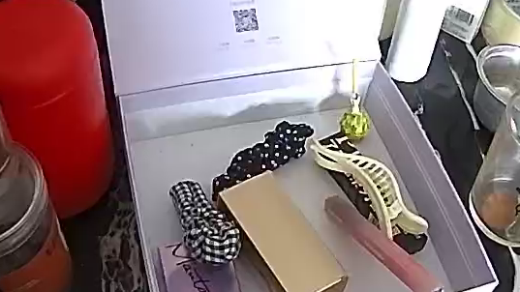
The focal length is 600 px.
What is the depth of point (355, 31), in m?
0.48
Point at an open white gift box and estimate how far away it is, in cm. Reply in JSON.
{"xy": [432, 178], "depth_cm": 43.3}
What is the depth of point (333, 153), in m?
0.45
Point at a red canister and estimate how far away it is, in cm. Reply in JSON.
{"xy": [45, 96], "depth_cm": 35.0}
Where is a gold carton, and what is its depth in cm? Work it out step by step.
Location: (284, 248)
Edges: (253, 259), (312, 226)
Apparent span = √((312 - 253)² + (259 - 226)²) = 68 px
Physical span ≈ 4.7 cm
Depth = focal length × physical span / apparent span = 600 × 4.7 / 68 = 41.5 cm
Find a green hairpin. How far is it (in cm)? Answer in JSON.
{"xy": [382, 189], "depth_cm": 43.0}
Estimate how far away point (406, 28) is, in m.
0.51
